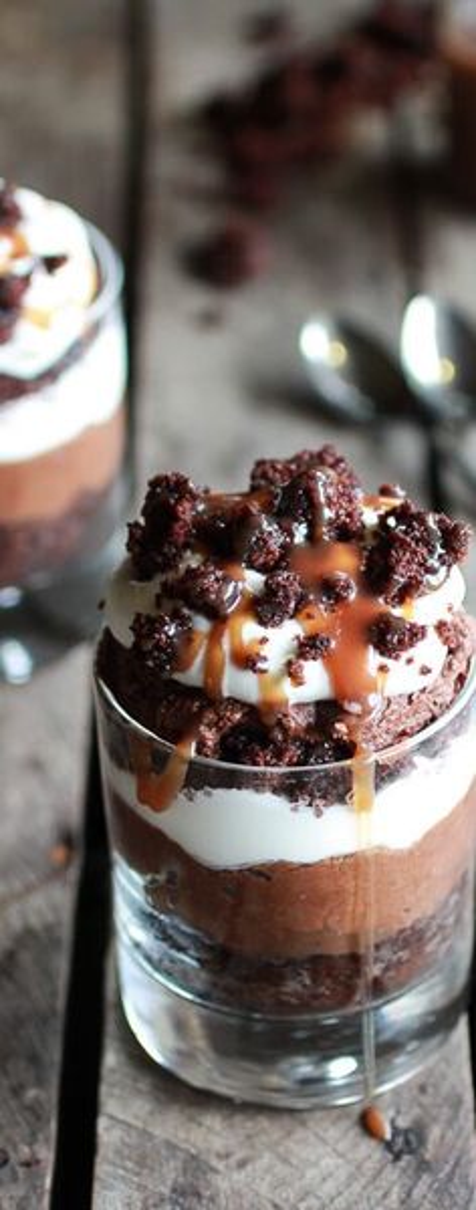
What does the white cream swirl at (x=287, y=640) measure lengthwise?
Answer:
approximately 6.8 cm
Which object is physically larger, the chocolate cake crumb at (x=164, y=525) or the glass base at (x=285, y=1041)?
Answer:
the glass base
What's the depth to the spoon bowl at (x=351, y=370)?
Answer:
approximately 84.1 cm
